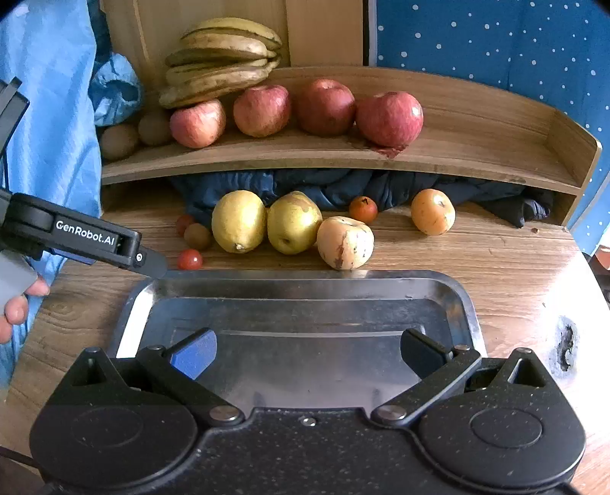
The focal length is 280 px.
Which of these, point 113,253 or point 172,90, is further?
point 172,90

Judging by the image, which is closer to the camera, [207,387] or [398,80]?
[207,387]

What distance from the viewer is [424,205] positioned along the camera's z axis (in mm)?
260

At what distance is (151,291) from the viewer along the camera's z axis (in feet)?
0.79

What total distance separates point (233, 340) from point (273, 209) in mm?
119

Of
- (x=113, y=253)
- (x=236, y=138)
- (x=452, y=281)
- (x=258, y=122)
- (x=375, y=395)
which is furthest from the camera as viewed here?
(x=236, y=138)

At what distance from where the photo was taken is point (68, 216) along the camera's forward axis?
107 mm

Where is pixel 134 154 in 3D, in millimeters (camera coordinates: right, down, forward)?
(-239, -149, 318)

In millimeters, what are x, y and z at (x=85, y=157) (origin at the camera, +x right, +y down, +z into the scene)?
(-281, -133, 258)

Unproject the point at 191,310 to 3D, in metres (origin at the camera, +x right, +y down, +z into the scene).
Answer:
(-0.104, 0.043, 0.237)

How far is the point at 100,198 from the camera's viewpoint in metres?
0.33

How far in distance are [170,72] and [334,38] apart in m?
0.20

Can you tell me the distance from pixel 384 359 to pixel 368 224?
0.492 ft

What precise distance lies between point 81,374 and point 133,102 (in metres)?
0.36

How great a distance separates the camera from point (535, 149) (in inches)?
11.06

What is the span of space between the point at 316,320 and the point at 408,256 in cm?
11.3

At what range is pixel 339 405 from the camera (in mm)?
183

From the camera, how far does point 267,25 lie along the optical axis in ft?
0.83

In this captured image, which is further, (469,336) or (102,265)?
(102,265)

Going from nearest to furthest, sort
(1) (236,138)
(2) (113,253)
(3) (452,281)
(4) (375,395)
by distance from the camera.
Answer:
(2) (113,253) < (4) (375,395) < (3) (452,281) < (1) (236,138)

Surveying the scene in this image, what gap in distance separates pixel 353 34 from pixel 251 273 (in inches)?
11.70

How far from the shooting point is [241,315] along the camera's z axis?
0.767ft

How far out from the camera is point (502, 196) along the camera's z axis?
11.22 inches
